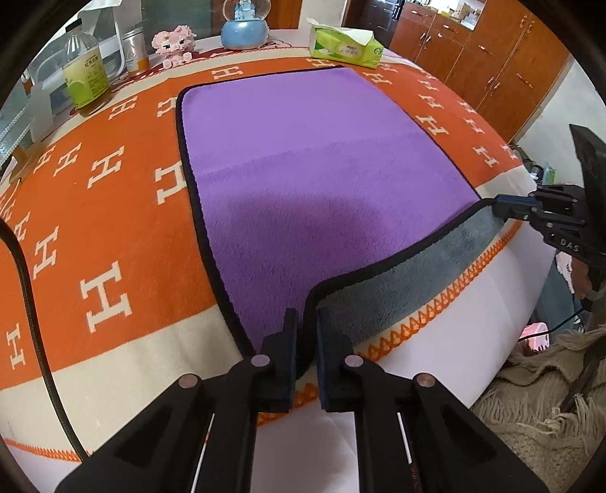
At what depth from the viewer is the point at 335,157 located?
7.82 inches

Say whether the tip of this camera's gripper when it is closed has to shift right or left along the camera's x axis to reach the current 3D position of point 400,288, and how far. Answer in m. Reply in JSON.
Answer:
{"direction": "right", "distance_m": 0.067}

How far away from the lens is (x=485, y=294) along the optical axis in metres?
0.169

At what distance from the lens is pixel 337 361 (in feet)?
0.265

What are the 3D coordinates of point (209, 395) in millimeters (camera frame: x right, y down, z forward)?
(-32, 47, 65)

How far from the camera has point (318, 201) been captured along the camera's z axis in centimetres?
17.5

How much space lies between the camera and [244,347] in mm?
127

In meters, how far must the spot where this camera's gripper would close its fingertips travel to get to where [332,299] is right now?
0.023

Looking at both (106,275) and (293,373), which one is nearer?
(293,373)

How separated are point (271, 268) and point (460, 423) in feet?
0.432

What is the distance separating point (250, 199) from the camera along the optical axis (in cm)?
16.8

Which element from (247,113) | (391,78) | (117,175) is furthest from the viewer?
(391,78)

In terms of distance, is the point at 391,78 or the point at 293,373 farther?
the point at 391,78

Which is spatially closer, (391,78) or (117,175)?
(117,175)

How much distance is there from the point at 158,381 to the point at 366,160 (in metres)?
0.247

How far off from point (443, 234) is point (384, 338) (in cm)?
10.2

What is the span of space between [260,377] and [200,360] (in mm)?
72

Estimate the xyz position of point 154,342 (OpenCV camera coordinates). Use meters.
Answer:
(-0.095, 0.055, 0.121)

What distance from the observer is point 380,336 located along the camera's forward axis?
14.3cm

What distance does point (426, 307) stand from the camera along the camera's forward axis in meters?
0.156

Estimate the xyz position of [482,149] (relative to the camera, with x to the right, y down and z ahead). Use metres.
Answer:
(0.317, -0.189, 0.283)

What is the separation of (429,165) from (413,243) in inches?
4.64

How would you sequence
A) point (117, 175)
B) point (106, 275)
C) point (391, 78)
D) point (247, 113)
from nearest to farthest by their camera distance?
point (106, 275)
point (117, 175)
point (247, 113)
point (391, 78)

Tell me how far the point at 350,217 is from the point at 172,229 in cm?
13.4

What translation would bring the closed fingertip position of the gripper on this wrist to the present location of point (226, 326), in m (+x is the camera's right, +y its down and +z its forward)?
(-0.046, 0.007, 0.003)

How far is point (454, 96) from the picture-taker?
385 mm

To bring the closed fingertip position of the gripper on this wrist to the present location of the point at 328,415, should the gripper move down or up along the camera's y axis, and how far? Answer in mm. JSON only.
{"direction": "down", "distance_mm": 62}
